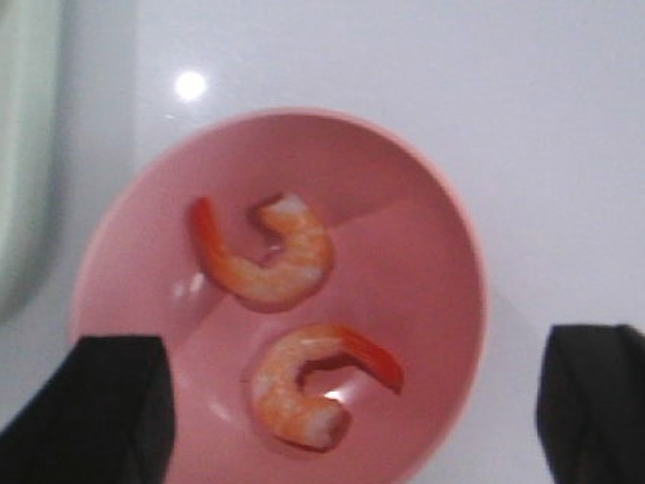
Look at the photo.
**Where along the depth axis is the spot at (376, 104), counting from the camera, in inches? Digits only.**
12

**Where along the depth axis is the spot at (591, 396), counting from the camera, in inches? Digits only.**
3

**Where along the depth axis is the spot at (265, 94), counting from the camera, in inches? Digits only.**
13

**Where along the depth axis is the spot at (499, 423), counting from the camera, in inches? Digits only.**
11

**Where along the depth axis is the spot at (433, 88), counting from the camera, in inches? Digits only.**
12

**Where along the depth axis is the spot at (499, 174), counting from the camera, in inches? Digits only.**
12

